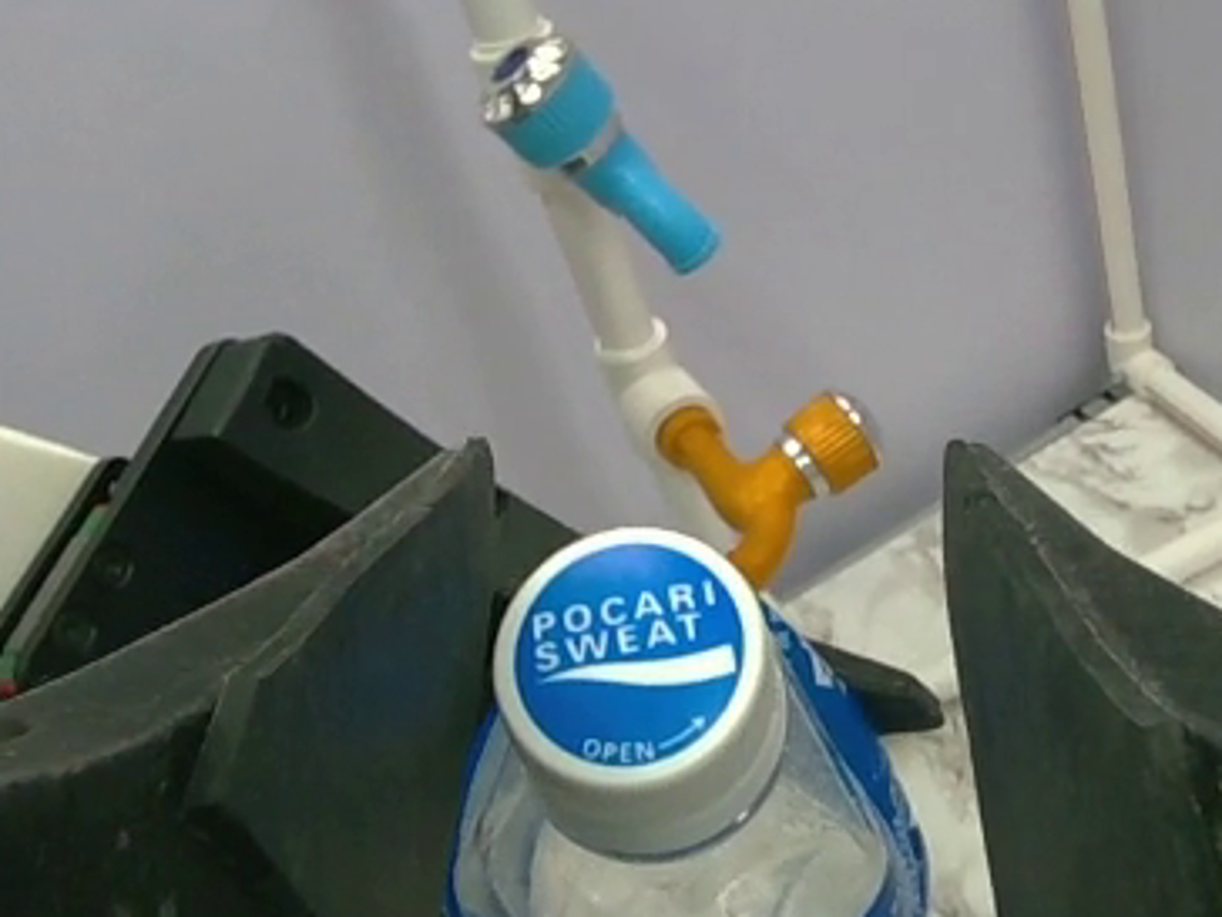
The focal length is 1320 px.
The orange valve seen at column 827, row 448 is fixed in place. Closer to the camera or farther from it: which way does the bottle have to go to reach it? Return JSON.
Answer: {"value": "farther"}
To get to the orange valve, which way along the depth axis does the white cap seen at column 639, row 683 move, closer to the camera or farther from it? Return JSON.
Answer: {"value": "farther"}
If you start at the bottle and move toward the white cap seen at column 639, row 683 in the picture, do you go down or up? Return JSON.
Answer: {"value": "up"}
